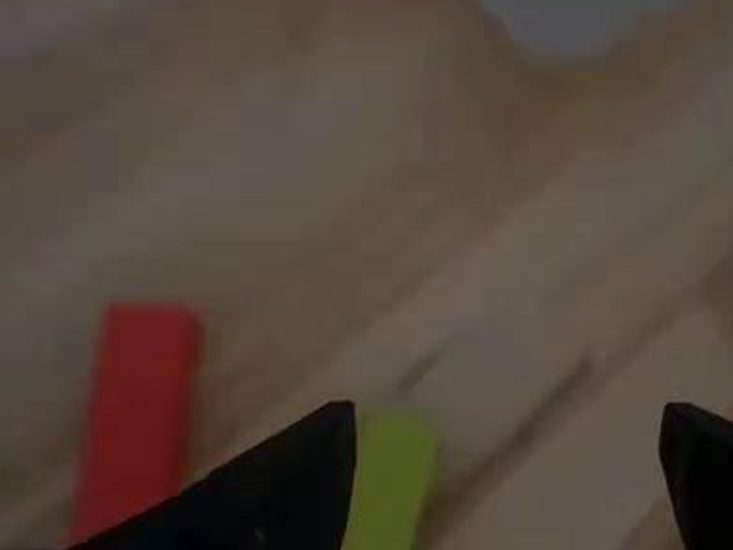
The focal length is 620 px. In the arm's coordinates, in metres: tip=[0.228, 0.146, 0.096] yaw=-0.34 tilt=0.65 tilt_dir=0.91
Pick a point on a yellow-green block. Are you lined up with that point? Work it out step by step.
Yellow-green block: at (372, 531)
Spot straight below the gripper: (422, 460)
Offset right in the image ≈ -0.015 m
Offset up in the image ≈ -0.022 m
Image right, in the arm's axes = (cos(yaw), sin(yaw)) = (cos(-0.34), sin(-0.34)) = (0.943, -0.333)
Image up, in the arm's axes = (-sin(yaw), cos(yaw)) = (0.333, 0.943)
Move = offset right × image right + offset up × image up = -0.015 × (0.943, -0.333) + (-0.022) × (0.333, 0.943) = (-0.021, -0.016) m
Target = tip + move = (0.228, 0.146) + (-0.021, -0.016) = (0.207, 0.130) m
Length of the move = √((-0.021)² + (-0.016)²) = 0.026 m
Lined up (within 0.02 m)? 0.026 ≥ 0.02, so no
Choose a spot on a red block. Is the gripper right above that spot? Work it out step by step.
Red block: at (132, 421)
Spot straight below the gripper: (422, 460)
Offset right in the image ≈ -0.088 m
Offset up in the image ≈ 0.010 m
Image right, in the arm's axes = (cos(yaw), sin(yaw)) = (cos(-0.34), sin(-0.34)) = (0.943, -0.333)
Image up, in the arm's axes = (-sin(yaw), cos(yaw)) = (0.333, 0.943)
Move = offset right × image right + offset up × image up = -0.088 × (0.943, -0.333) + 0.010 × (0.333, 0.943) = (-0.080, 0.039) m
Target = tip + move = (0.228, 0.146) + (-0.080, 0.039) = (0.148, 0.185) m
Length of the move = √((-0.080)² + 0.039²) = 0.089 m
Lined up (within 0.02 m)? 0.089 ≥ 0.02, so no
